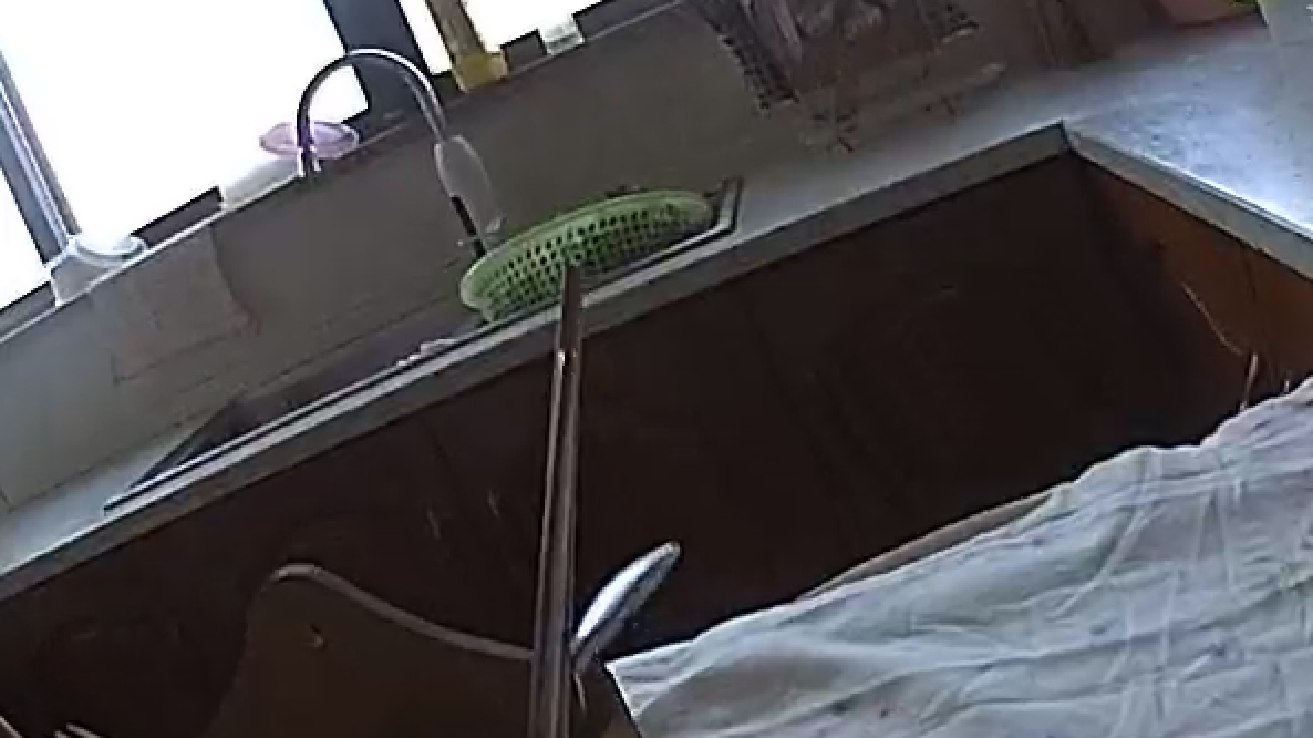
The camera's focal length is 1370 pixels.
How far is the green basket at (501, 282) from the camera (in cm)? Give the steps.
Real span: about 28.0 cm
Edges: (466, 303), (695, 190)
Span in pixels = sqrt((695 - 466)^2 + (303 - 190)^2) = 255 px
Depth = focal length * real span / span in pixels = 1370 * 28.0 / 255 = 150.4 cm
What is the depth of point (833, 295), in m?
1.315
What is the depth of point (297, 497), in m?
1.407
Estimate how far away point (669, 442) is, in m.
1.376
